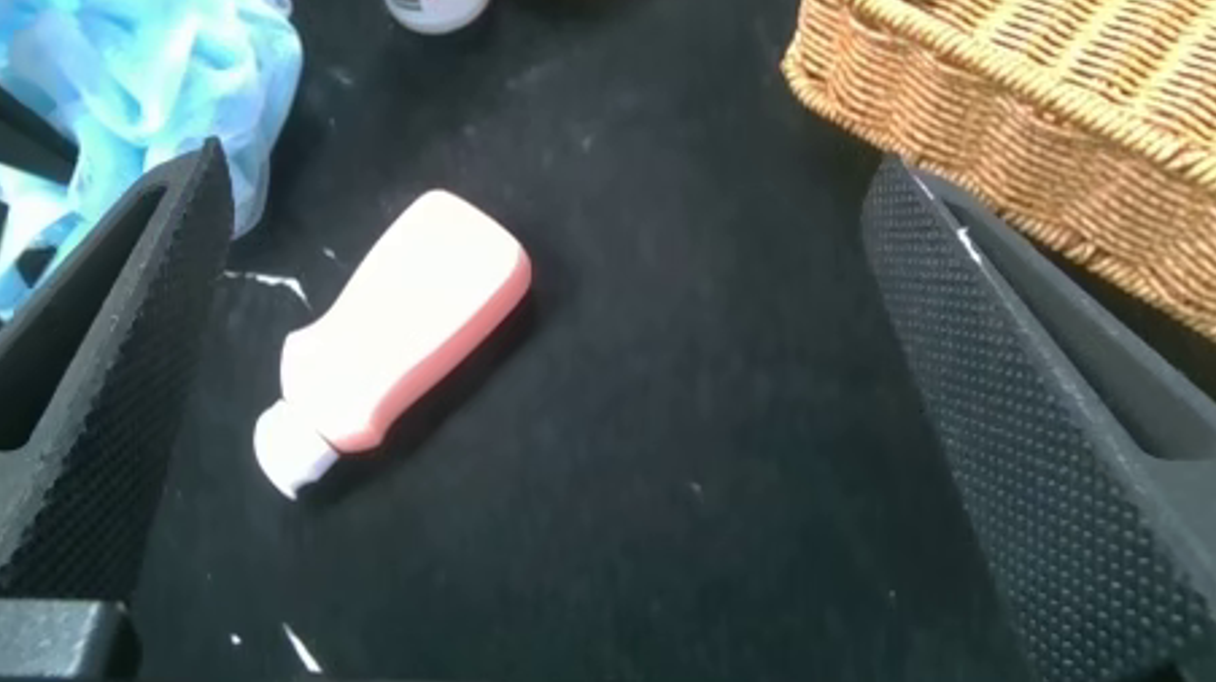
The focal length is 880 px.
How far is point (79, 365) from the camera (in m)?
0.088
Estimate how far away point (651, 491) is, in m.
0.284
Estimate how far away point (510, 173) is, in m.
0.356
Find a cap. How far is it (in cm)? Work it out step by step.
Pixel: (292, 454)
Edges: (258, 421), (315, 478)
Apparent span = sqrt((315 - 258)^2 + (478 - 421)^2) = 81 px
True span: about 2.8 cm
Depth = focal length * true span / apparent span = 880 * 2.8 / 81 = 30.4 cm
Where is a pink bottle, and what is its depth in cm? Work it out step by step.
Pixel: (438, 289)
Edges: (259, 459), (494, 225)
Apparent span = sqrt((494 - 259)^2 + (459 - 225)^2) = 332 px
True span: about 11.4 cm
Depth = focal length * true span / apparent span = 880 * 11.4 / 332 = 30.2 cm
